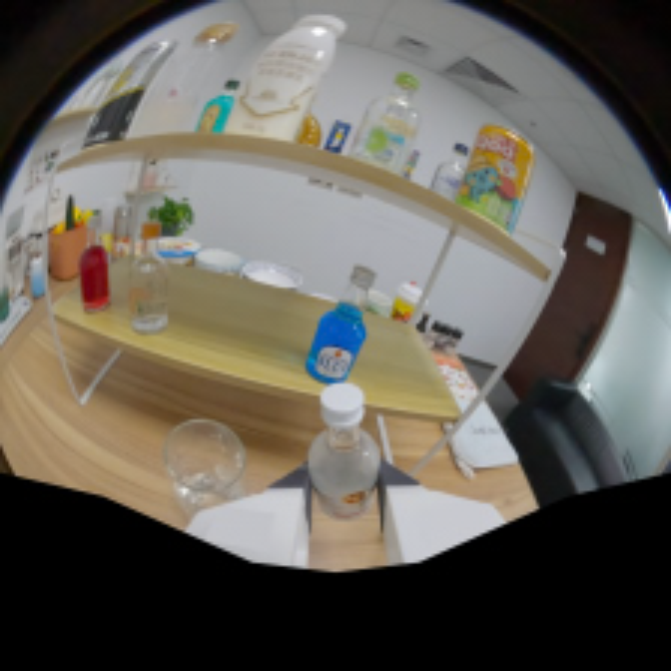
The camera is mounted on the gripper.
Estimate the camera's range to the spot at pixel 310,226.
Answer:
The camera is separated from the spot at pixel 310,226 by 182.9 cm.
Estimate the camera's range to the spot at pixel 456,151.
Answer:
The camera is separated from the spot at pixel 456,151 by 21.5 cm.
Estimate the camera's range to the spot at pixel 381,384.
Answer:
The camera is separated from the spot at pixel 381,384 by 24.7 cm.
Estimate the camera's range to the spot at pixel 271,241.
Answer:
The camera is separated from the spot at pixel 271,241 by 186.7 cm.
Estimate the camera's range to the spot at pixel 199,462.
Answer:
The camera is separated from the spot at pixel 199,462 by 20.6 cm.
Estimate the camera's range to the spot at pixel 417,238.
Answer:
The camera is separated from the spot at pixel 417,238 by 190.5 cm.
